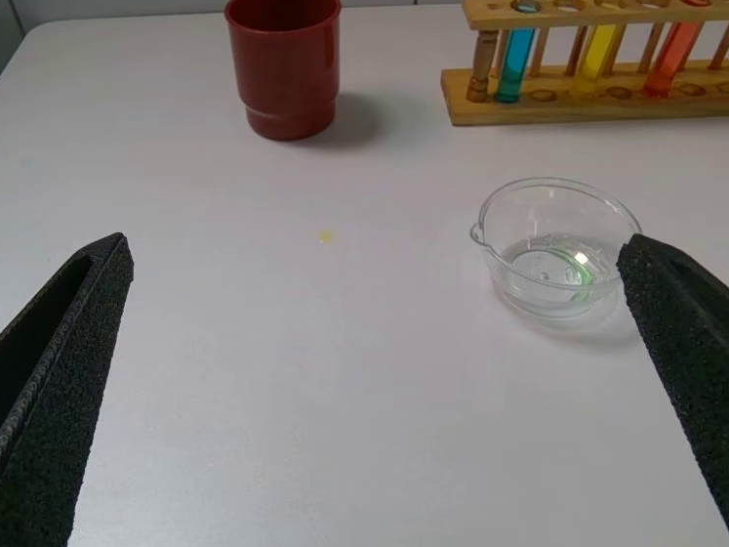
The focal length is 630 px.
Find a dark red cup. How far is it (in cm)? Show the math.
Pixel: (280, 15)
Edge pixels: (234, 61), (338, 61)
Span in pixels = 338 − 234 = 104 px
Physical span ≈ 7.2 cm
Depth = focal length × physical span ÷ span in pixels = 630 × 7.2 ÷ 104 = 43.6 cm
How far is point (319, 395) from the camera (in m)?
0.327
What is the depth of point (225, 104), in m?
0.510
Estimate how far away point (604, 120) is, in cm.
48.3
